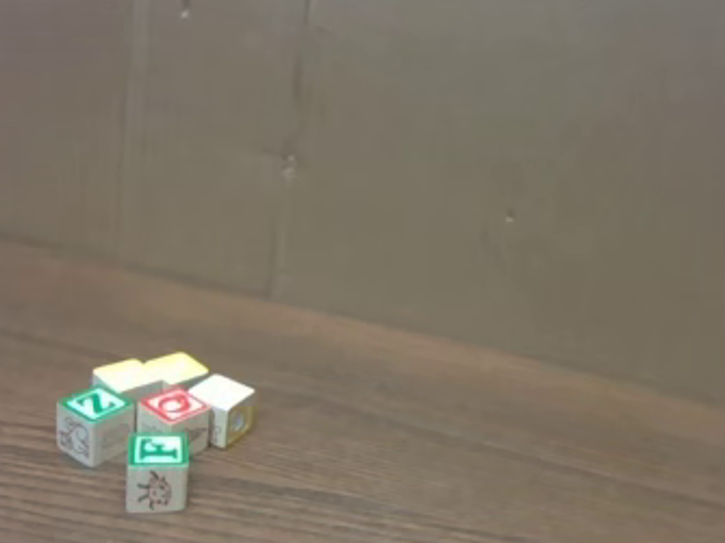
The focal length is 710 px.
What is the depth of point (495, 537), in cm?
40.4
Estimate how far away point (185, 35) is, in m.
0.57
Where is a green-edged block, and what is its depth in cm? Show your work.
Pixel: (157, 450)
Edges: (129, 449), (187, 449)
Size in pixels = 187 - 129 = 58 px
Physical size ≈ 2.9 cm
Distance = focal length * physical size / size in pixels = 710 * 2.9 / 58 = 35.5 cm
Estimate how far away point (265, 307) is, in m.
0.63
